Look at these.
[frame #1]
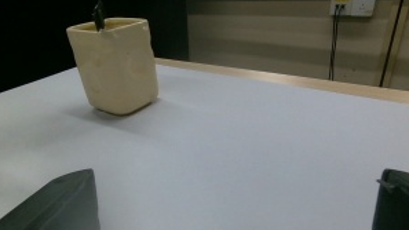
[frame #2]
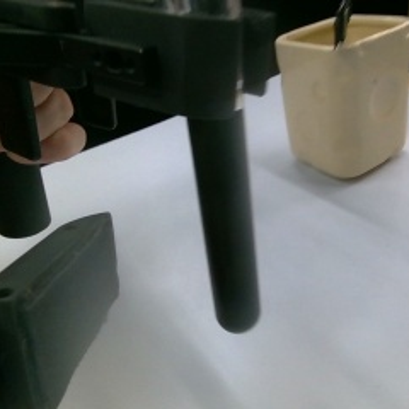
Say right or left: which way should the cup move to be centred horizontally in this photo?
left
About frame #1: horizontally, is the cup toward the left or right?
left
